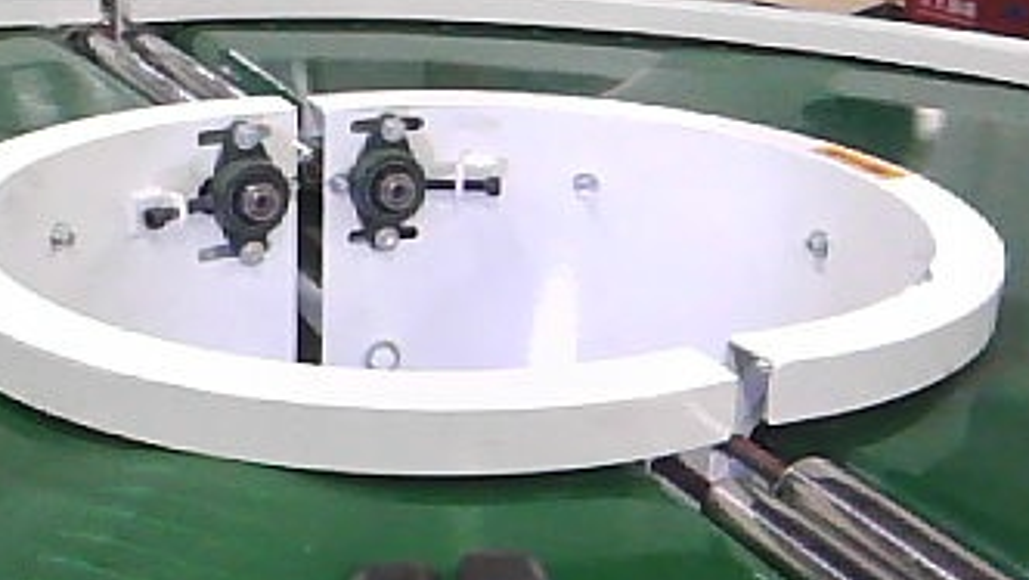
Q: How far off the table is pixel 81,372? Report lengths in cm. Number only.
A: 3.2
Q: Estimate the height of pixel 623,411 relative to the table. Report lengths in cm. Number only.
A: 3.2
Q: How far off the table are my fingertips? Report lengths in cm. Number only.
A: 24.1
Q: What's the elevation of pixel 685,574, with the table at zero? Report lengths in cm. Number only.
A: 0.0
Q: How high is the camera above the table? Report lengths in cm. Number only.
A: 31.1
